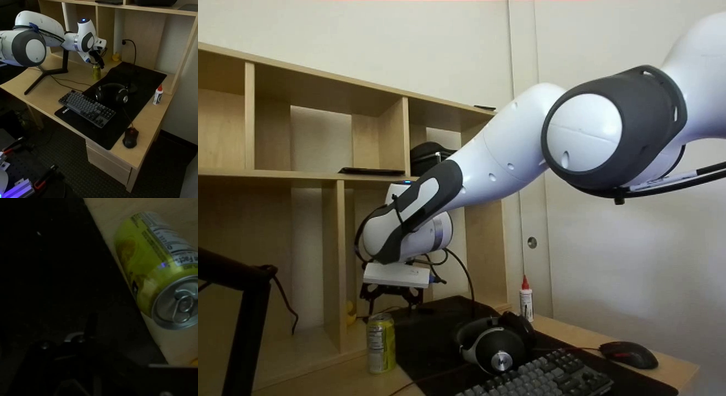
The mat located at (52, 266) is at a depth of 25 cm.
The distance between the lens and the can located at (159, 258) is 14 cm.
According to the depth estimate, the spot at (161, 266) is 14 cm from the camera.
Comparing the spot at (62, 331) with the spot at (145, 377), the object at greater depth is the spot at (62, 331).
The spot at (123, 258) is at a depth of 19 cm.
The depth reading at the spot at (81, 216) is 22 cm.
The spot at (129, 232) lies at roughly 20 cm from the camera.
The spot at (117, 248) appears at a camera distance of 22 cm.
